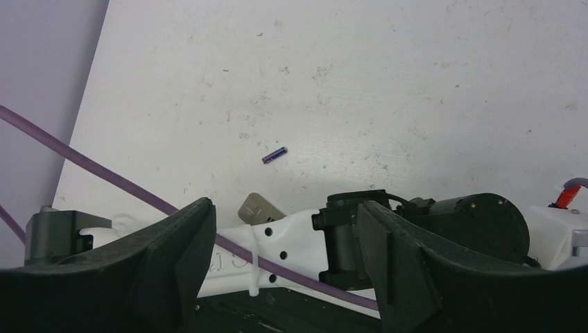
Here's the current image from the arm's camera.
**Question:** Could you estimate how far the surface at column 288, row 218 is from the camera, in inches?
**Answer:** Approximately 9.8in.

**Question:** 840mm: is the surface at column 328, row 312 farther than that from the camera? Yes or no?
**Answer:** no

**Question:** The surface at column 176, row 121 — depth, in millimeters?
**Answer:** Depth: 597mm.

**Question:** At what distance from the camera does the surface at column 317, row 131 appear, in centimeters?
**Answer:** About 48.6cm.

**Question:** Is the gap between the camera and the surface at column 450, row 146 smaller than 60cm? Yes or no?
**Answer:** yes

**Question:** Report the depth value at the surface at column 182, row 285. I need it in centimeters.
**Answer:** I'd say 10.8cm.

